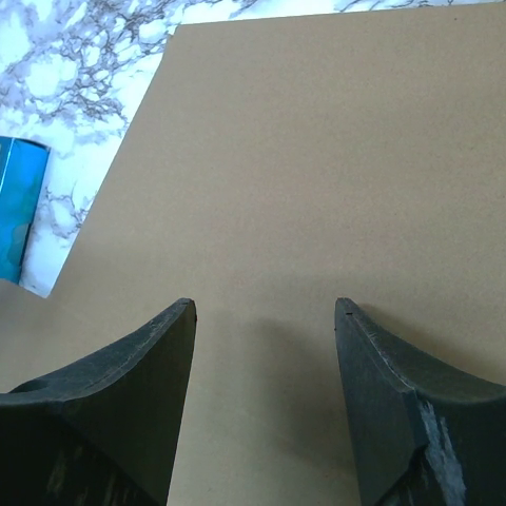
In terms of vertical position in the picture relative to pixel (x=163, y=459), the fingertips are further up.
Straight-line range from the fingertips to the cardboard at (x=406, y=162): 7.5 cm.
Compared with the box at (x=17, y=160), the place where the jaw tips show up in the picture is lower.
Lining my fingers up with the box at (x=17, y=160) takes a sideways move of 26.4 cm left.
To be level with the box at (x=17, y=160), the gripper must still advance 26.8 cm.
